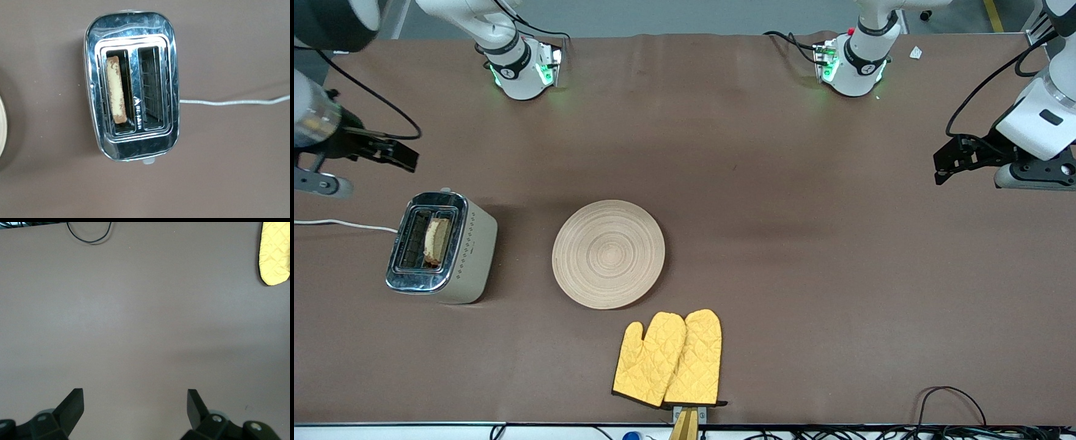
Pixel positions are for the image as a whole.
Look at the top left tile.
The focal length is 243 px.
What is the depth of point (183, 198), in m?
0.69
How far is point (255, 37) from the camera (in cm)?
60.8
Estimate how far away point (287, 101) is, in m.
0.67
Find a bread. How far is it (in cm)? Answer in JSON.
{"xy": [117, 88], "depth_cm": 40.8}
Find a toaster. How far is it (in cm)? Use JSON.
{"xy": [130, 145], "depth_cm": 42.5}
